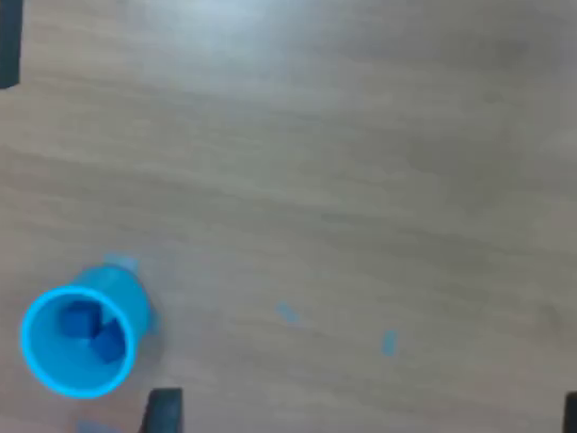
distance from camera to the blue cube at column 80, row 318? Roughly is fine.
59 centimeters
